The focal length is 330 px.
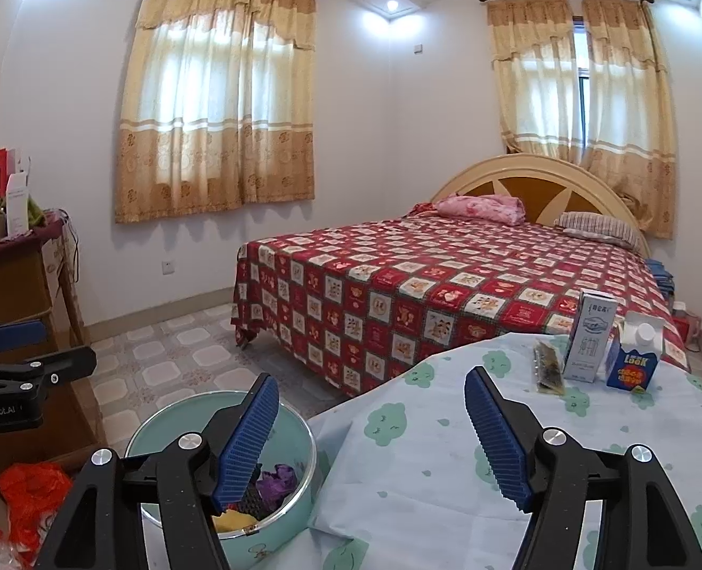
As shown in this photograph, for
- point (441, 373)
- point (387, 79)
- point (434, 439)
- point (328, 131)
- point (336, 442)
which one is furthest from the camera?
point (387, 79)

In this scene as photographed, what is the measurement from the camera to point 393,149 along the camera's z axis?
3.151 metres

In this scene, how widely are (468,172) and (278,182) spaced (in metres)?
1.601

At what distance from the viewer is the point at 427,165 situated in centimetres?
292.0

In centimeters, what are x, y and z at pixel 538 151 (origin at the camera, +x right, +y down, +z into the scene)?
(149.3, -109.2, 219.0)

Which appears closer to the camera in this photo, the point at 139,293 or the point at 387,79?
the point at 139,293

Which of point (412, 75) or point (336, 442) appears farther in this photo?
point (412, 75)

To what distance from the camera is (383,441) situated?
30.3cm

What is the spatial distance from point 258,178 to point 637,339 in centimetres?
232.0

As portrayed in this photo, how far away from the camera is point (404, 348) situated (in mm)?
879

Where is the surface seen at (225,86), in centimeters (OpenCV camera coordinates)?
(-87.3, -135.9, 183.8)

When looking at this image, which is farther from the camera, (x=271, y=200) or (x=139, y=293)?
(x=271, y=200)

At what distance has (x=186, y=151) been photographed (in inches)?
70.90

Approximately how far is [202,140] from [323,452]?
2078mm

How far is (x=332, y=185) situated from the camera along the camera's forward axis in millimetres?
2788

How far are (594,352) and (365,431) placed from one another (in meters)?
0.338

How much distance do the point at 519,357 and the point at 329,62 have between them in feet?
9.497

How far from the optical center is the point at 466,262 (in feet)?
3.336

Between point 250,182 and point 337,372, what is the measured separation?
157.5 cm

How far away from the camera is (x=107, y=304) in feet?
5.548

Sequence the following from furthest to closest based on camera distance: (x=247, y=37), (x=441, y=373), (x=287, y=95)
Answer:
(x=287, y=95), (x=247, y=37), (x=441, y=373)

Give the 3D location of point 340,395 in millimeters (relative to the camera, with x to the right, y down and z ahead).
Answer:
(-48, 465, 1336)

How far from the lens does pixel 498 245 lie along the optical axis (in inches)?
54.40
